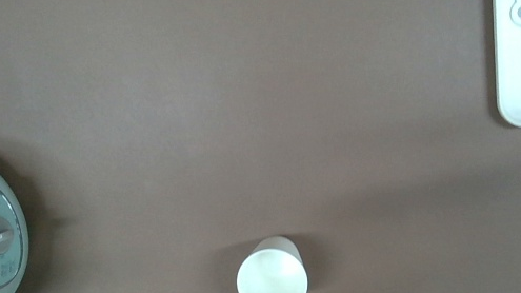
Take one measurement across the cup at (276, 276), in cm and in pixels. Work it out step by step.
Real size ≈ 7.6 cm
Edge pixels: (238, 289), (303, 267)
Size in the image = √((303 - 238)² + (289 - 267)²) = 69 px
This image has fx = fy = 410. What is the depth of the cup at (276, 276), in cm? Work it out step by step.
Depth = focal length × real size / size in the image = 410 × 7.6 / 69 = 45.2 cm
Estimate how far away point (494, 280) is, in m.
0.526
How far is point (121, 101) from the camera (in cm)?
49.6
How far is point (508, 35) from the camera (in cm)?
47.7
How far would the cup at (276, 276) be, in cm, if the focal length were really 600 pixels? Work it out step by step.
Depth = focal length × real size / size in the image = 600 × 7.6 / 69 = 66.1 cm
